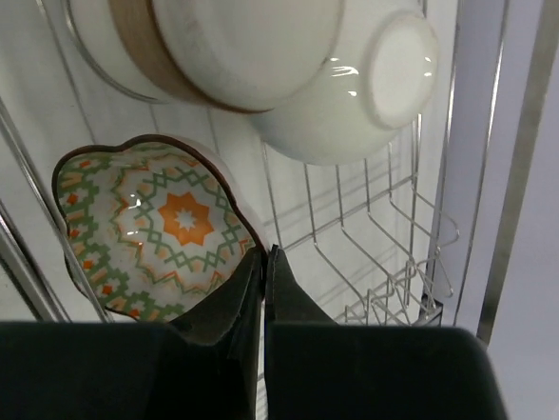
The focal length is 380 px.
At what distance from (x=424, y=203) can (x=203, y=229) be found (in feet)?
1.072

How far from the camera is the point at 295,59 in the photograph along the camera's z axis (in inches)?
4.64

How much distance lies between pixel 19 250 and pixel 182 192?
0.098m

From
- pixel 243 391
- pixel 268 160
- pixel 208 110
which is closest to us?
pixel 243 391

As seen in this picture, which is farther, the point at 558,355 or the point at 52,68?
the point at 558,355

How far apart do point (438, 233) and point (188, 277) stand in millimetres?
392

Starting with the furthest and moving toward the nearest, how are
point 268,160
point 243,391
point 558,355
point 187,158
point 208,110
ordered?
point 558,355
point 268,160
point 208,110
point 187,158
point 243,391

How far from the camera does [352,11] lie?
17.1 centimetres

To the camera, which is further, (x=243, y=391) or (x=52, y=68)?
(x=52, y=68)

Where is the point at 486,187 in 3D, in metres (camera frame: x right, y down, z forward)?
(0.240, -0.026, 0.432)

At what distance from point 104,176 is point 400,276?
1.226 ft

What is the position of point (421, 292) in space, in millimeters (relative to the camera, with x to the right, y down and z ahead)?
(193, 113, 506)

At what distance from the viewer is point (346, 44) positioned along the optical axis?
0.554ft

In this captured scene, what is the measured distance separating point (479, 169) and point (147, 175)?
39.4 cm

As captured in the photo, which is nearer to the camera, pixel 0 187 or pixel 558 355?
pixel 0 187

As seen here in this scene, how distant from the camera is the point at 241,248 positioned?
15.4 centimetres

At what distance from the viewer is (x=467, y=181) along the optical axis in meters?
0.444

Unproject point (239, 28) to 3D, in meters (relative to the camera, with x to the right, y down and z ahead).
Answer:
(-0.011, -0.050, 0.102)

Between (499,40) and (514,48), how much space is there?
0.016 metres

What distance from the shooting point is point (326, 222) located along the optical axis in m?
0.329

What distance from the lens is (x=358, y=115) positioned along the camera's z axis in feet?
0.602

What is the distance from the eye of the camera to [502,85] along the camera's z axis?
0.379 metres

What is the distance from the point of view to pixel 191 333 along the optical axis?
0.070m
